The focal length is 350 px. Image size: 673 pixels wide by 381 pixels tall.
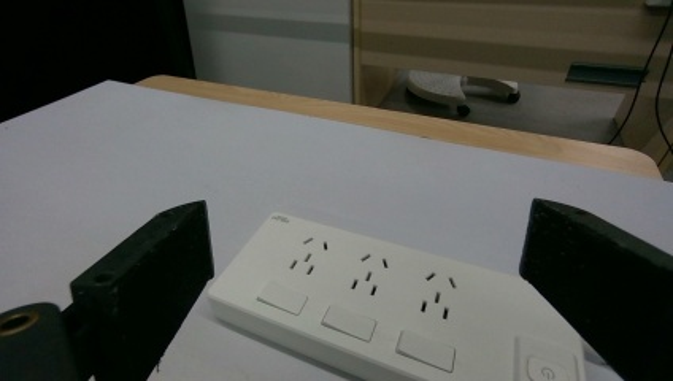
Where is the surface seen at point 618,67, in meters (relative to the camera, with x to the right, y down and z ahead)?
(0.915, -0.398, 1.109)

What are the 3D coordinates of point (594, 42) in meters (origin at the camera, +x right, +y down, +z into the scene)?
(0.826, -0.473, 1.094)

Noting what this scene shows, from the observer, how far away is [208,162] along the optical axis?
0.378 meters

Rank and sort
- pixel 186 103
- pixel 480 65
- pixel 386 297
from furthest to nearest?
pixel 480 65
pixel 186 103
pixel 386 297

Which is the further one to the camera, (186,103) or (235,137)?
(186,103)

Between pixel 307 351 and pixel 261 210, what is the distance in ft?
0.477

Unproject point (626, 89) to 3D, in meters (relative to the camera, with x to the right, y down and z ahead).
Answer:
(0.962, -0.333, 1.135)

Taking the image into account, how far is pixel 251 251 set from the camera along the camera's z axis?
0.243 metres

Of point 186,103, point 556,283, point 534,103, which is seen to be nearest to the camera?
point 556,283

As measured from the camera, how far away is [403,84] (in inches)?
80.76

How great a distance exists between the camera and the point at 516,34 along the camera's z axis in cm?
115.8

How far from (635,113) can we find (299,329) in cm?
171.7

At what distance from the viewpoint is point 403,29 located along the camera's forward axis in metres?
1.288

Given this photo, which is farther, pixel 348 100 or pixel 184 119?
pixel 348 100

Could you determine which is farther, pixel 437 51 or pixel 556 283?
pixel 437 51

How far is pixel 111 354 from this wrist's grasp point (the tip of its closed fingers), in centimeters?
7.5

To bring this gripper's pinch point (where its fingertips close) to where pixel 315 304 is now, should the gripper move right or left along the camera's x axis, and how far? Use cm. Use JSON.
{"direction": "left", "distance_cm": 2.1}

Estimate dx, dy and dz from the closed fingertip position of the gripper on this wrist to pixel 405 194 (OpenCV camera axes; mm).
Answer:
(57, -2, 213)

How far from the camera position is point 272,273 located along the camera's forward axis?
8.91 inches

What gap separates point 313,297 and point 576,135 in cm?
177.2

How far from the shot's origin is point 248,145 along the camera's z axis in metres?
0.406

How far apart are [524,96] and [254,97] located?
183.4 centimetres

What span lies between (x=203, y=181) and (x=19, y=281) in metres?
0.159

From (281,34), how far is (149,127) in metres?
1.159

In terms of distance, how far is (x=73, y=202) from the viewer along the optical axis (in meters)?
0.333

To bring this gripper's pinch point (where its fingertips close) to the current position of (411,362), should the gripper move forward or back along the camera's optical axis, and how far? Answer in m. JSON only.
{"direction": "forward", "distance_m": 0.065}

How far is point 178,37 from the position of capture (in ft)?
4.242
